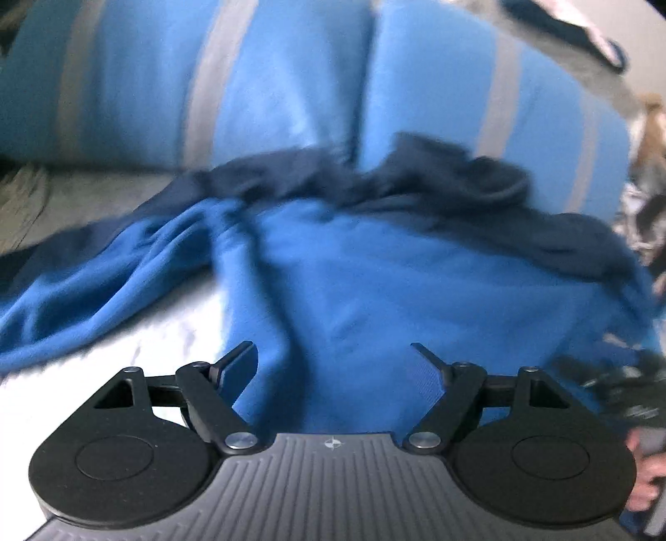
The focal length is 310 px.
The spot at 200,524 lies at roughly 0.035 m from the camera.
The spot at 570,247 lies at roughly 0.338 m from the camera.
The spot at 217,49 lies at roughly 0.258 m from the camera.
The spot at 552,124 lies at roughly 0.342 m from the camera.
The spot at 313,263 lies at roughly 0.257 m from the camera.
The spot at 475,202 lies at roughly 0.308 m from the camera.
